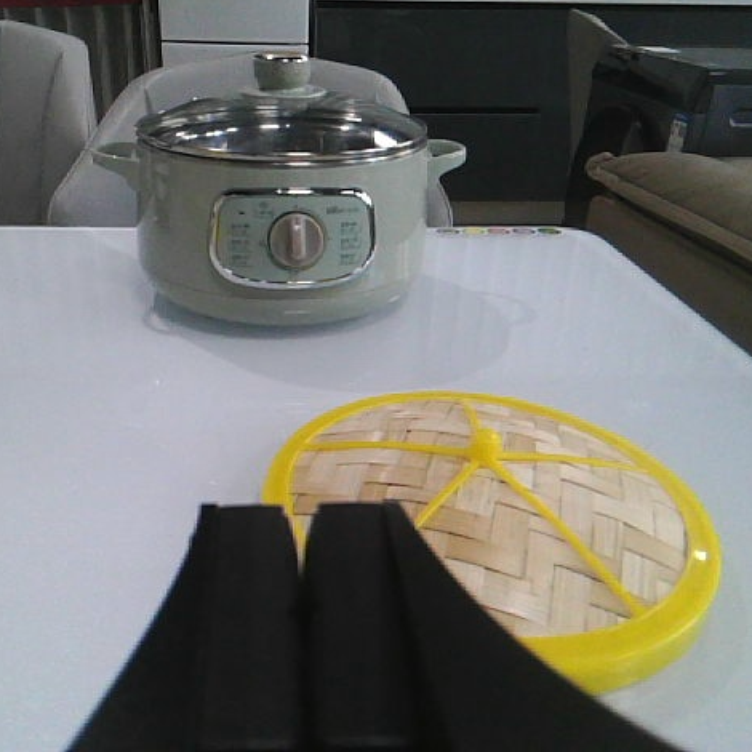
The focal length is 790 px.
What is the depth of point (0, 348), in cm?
59.5
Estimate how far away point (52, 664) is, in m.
0.327
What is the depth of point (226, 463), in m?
0.461
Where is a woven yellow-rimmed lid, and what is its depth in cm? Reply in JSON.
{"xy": [506, 528], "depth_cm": 35.6}
